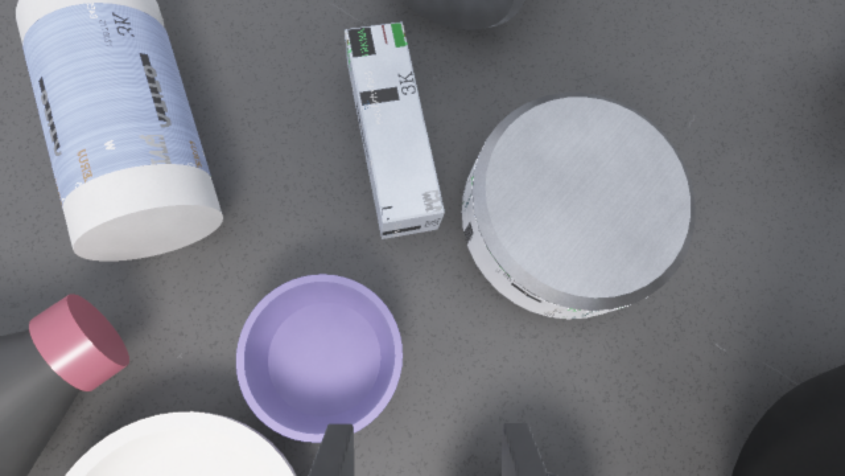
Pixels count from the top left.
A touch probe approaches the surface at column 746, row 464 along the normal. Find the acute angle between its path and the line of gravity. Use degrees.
approximately 77°
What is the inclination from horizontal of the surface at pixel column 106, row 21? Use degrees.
approximately 24°
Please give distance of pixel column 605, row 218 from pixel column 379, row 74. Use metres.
approximately 0.102 meters
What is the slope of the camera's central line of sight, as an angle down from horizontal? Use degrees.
approximately 75°
